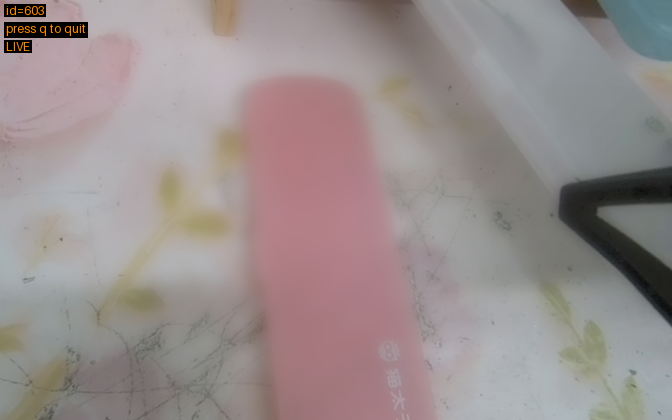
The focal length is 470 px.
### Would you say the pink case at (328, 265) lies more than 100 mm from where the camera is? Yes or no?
Yes.

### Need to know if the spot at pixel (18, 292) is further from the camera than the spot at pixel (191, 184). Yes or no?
No.

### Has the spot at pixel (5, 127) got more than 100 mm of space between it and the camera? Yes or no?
Yes.

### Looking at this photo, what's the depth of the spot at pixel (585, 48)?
258 mm.

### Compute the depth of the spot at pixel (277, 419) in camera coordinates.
220 mm.

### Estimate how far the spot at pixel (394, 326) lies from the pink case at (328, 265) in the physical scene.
44 mm.

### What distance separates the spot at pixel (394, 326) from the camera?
239 mm.

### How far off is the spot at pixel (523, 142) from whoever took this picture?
230 mm.

